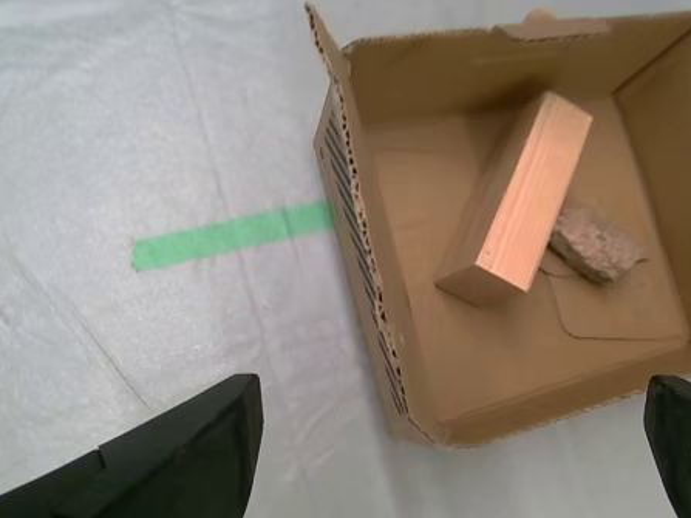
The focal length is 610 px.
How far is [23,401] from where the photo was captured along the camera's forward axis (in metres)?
0.338

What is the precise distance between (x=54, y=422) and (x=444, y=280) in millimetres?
235

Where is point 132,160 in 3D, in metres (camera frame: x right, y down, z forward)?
(-0.128, -0.059, 0.381)

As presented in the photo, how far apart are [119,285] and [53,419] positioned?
82 millimetres

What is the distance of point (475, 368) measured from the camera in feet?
1.249

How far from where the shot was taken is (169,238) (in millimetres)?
373

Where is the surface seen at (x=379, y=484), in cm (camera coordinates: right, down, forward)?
(2.1, 13.7, 35.9)

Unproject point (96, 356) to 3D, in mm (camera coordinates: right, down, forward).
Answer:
(-140, 55, 350)

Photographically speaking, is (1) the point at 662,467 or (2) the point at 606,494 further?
(2) the point at 606,494

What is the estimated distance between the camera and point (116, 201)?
373 millimetres

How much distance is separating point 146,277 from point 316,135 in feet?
0.441

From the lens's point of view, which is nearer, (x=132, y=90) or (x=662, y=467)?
(x=662, y=467)

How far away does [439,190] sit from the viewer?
40.4cm

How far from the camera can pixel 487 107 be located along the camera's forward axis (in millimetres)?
417

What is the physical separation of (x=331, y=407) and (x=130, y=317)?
0.128 metres

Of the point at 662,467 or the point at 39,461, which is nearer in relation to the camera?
the point at 662,467

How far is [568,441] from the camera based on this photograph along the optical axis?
1.261ft

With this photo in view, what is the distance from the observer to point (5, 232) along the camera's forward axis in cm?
35.7

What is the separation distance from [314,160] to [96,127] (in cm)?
13.2

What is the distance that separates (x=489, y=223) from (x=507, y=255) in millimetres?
21

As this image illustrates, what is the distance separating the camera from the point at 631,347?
403 millimetres
